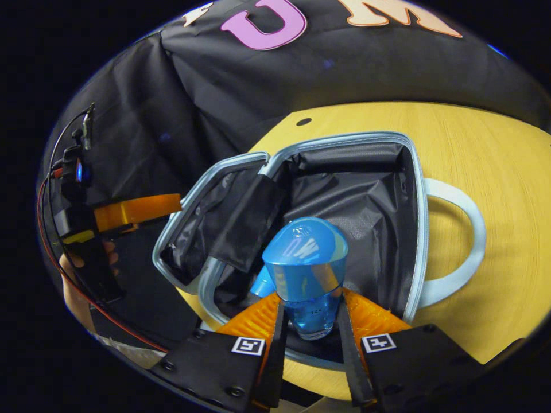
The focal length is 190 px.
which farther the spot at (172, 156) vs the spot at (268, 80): the spot at (172, 156)
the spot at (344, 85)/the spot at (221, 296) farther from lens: the spot at (344, 85)
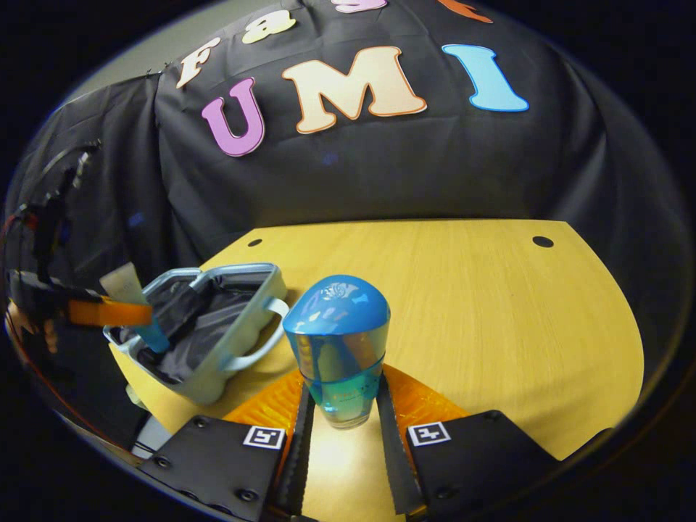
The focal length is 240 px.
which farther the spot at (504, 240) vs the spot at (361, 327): the spot at (504, 240)
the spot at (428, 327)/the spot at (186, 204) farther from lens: the spot at (186, 204)
